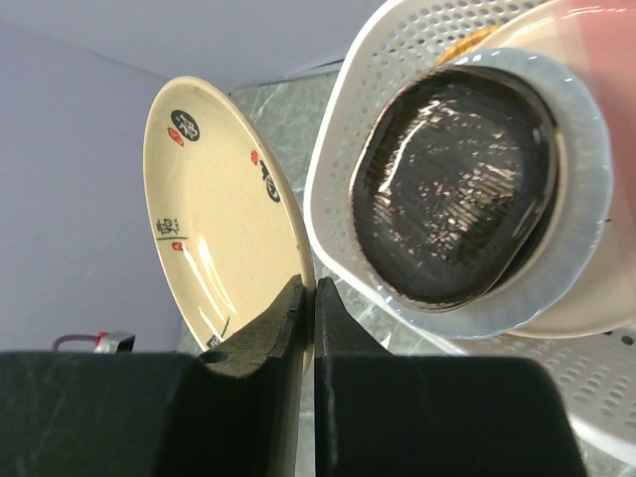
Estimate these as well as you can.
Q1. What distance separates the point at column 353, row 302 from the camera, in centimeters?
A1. around 43.8 cm

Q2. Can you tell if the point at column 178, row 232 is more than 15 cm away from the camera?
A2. yep

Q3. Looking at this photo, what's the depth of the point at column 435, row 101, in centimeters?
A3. around 24.8 cm

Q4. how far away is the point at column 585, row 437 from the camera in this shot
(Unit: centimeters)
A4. around 18.8 cm

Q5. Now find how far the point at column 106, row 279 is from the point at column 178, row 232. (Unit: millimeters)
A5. around 586 mm

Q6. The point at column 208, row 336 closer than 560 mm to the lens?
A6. yep

